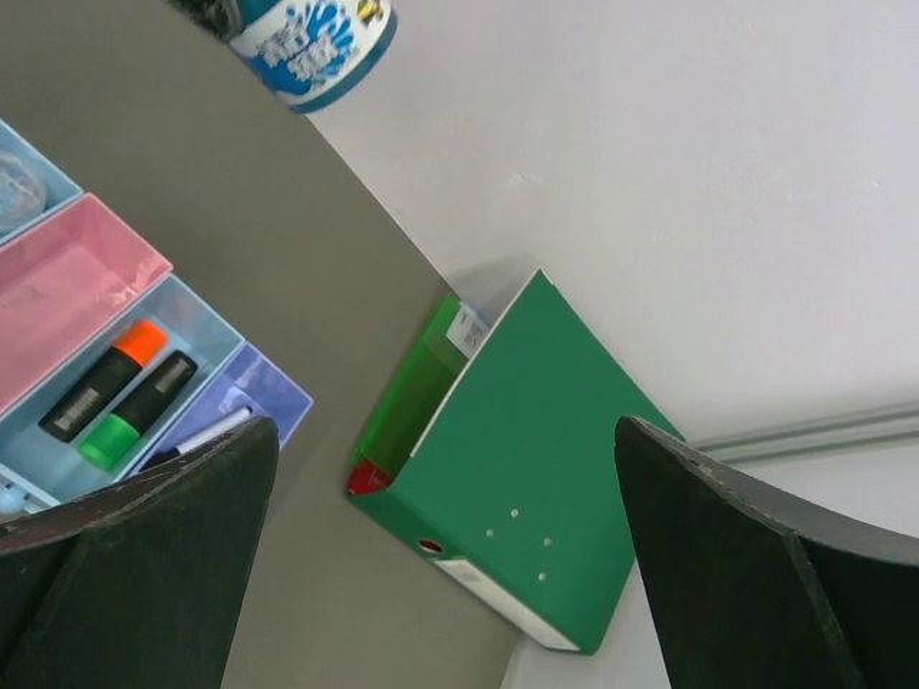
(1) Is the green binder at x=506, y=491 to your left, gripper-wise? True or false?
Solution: False.
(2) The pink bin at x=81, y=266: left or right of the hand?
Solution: left
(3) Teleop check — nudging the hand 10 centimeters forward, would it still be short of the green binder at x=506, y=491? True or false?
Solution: True.
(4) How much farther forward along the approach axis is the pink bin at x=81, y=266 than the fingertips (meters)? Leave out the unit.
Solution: 0.250
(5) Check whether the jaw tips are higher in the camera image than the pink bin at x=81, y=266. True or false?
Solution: False.
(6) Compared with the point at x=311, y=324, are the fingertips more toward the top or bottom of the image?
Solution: Bottom.
